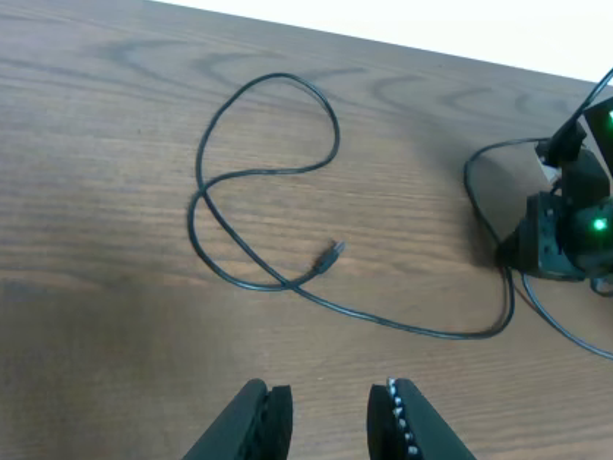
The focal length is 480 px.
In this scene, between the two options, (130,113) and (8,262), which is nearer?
(8,262)

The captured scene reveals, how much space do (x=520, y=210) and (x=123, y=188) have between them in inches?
16.66

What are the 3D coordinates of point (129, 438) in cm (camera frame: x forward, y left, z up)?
(29.8, 11.0, -13.0)

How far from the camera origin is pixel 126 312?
34.2 centimetres

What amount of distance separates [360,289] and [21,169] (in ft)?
0.95

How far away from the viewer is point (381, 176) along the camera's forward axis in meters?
0.50

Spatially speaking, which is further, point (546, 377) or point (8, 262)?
point (546, 377)

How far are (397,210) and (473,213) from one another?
0.316 ft

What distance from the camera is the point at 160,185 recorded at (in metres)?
0.41

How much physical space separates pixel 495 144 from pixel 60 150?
48.6cm

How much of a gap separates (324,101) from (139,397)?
0.36 metres

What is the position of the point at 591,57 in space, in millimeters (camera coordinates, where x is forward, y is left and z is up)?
(745, -463, 279)

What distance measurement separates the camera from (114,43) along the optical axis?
0.49m

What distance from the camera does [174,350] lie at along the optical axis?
1.104 ft

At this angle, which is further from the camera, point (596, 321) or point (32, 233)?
point (596, 321)

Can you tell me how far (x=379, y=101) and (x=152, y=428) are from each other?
42.9 cm

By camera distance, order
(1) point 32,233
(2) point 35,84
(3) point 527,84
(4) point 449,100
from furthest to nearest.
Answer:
1. (3) point 527,84
2. (4) point 449,100
3. (2) point 35,84
4. (1) point 32,233

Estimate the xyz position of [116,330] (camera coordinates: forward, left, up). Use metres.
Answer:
(0.333, 0.130, -0.069)

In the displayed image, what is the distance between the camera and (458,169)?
1.791ft

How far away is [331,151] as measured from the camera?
0.50 m

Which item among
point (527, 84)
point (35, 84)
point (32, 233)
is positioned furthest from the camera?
point (527, 84)

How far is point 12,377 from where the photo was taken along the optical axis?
0.30 m

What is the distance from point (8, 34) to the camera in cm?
45.2
